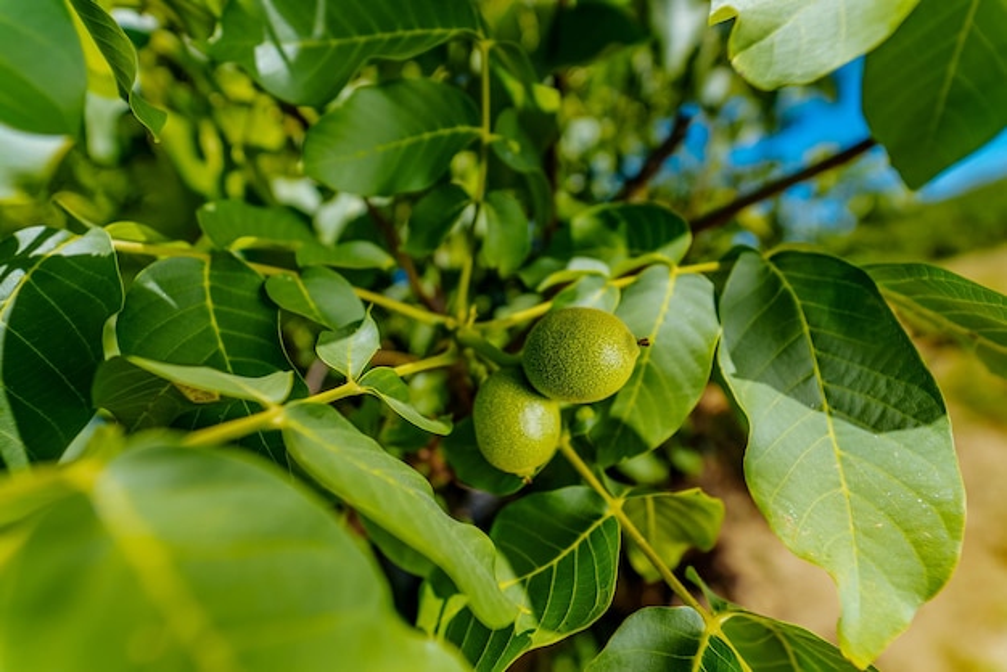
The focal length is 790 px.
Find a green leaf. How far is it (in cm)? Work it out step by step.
Location: (843, 436)
Opposite edges: (779, 253), (908, 622)
Size in pixels = √((908 - 779)² + (622 - 253)²) = 391 px
Actual size ≈ 12.1 cm
Depth = focal length · actual size / size in pixels = 790 · 12.1 / 391 = 24.4 cm
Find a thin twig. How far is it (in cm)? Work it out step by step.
Location: (777, 187)
Opposite edges: (692, 229), (875, 140)
Size in pixels = √((875 - 692)² + (229 - 140)²) = 203 px
Actual size ≈ 11.3 cm
Depth = focal length · actual size / size in pixels = 790 · 11.3 / 203 = 44.0 cm
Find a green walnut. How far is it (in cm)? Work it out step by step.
Location: (579, 354)
Opposite edges: (521, 360), (639, 349)
Size in pixels = √((639 - 521)² + (360 - 349)²) = 119 px
Actual size ≈ 3.8 cm
Depth = focal length · actual size / size in pixels = 790 · 3.8 / 119 = 25.2 cm
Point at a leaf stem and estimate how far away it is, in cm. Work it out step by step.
Location: (632, 529)
Opposite edges: (560, 441), (708, 622)
Size in pixels = √((708 - 560)² + (622 - 441)²) = 234 px
Actual size ≈ 8.1 cm
Depth = focal length · actual size / size in pixels = 790 · 8.1 / 234 = 27.3 cm
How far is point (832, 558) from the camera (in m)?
0.233
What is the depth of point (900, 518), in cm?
23.6
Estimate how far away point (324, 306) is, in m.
0.264
